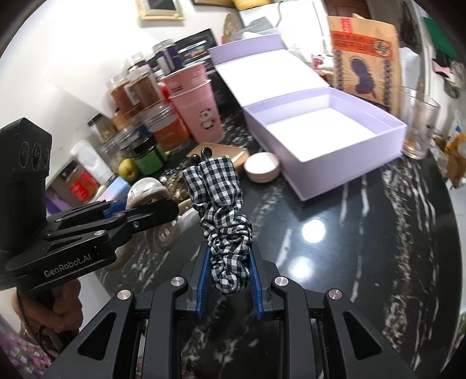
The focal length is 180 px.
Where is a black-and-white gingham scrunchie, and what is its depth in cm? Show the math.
Position in the image: (212, 182)
Edge pixels: (204, 230), (247, 218)
Span in pixels = √((247 - 204)² + (230 - 218)²) = 45 px
Actual span ≈ 2.9 cm
Distance = focal length × actual span / span in pixels = 180 × 2.9 / 45 = 11.6 cm
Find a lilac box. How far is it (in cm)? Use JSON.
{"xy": [327, 137], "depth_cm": 27.4}
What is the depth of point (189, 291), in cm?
7.3
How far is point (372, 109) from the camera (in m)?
0.22
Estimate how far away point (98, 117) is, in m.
0.34
